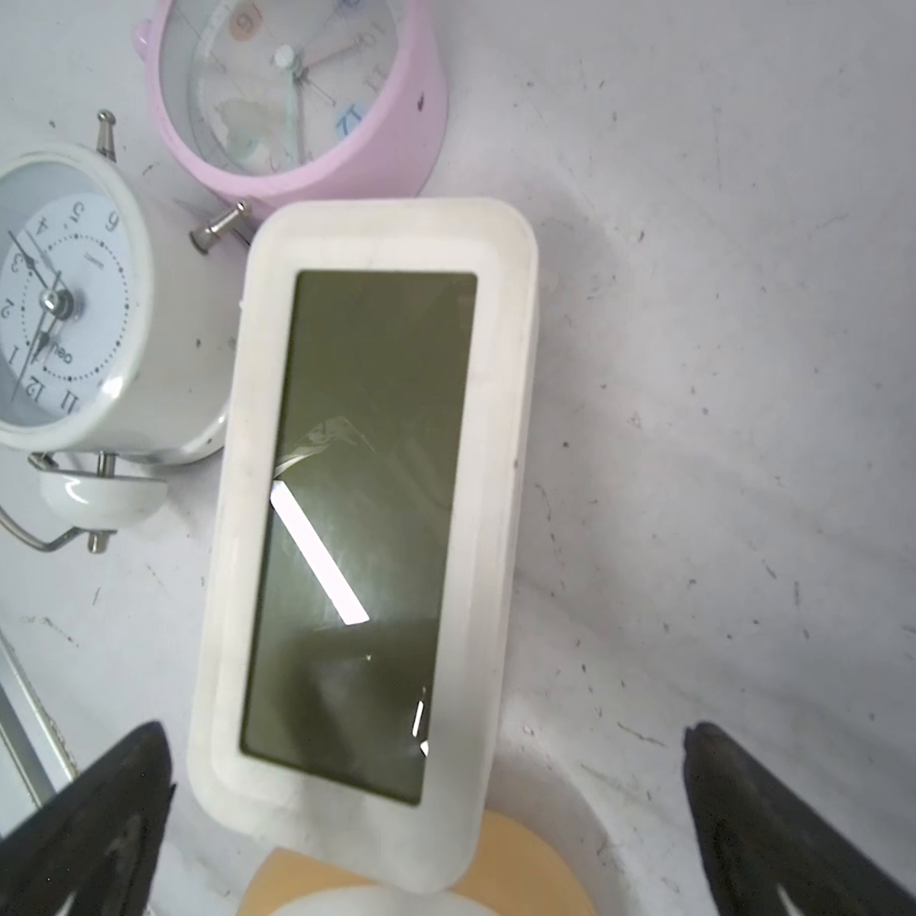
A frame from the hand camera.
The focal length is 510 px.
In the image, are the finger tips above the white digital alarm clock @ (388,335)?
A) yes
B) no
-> B) no
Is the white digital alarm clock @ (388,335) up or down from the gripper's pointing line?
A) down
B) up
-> B) up
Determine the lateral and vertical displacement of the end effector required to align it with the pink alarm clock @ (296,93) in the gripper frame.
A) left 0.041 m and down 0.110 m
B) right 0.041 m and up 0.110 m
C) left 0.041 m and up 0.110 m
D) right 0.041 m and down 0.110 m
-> C) left 0.041 m and up 0.110 m
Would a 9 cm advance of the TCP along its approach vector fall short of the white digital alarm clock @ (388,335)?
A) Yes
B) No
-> B) No
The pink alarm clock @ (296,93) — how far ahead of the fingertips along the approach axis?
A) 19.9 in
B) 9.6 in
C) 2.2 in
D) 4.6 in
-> D) 4.6 in
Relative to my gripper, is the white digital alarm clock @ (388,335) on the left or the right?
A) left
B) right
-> A) left
